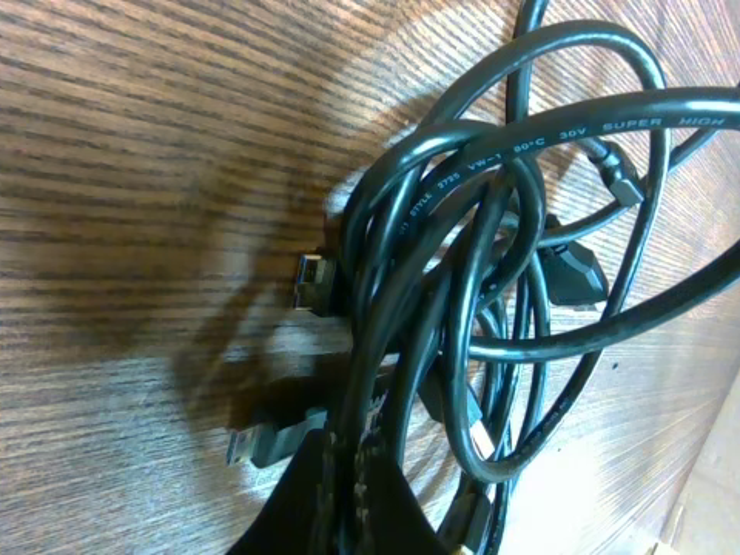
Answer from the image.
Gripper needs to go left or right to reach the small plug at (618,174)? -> right
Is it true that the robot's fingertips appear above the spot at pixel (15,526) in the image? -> yes
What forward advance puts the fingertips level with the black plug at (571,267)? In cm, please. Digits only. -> 7.7
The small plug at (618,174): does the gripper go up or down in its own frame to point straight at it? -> up
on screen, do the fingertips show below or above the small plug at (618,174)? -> below
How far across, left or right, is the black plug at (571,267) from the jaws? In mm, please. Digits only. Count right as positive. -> 73
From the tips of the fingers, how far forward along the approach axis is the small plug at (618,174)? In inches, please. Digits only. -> 3.5
